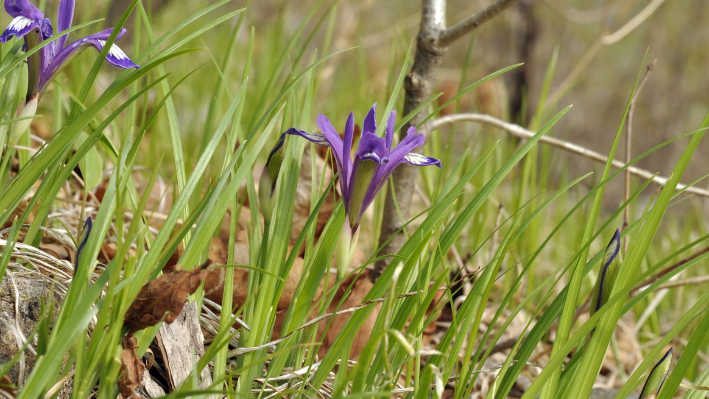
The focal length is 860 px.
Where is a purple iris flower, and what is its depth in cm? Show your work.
Pixel: (367, 159)
Opposite edges: (285, 131), (440, 162)
Size in pixels = √((440 - 285)² + (162 - 131)²) = 158 px
Real size ≈ 4.3 cm
Distance = focal length · real size / size in pixels = 860 · 4.3 / 158 = 23.4 cm
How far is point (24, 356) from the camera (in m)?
0.204
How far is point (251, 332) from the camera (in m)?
0.229
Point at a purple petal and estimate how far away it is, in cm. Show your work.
Pixel: (346, 155)
Opposite edges: (346, 201), (351, 112)
Size in pixels = √((351 - 346)² + (201 - 112)²) = 89 px
Real size ≈ 2.4 cm
Distance = focal length · real size / size in pixels = 860 · 2.4 / 89 = 23.2 cm
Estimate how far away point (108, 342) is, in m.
0.186
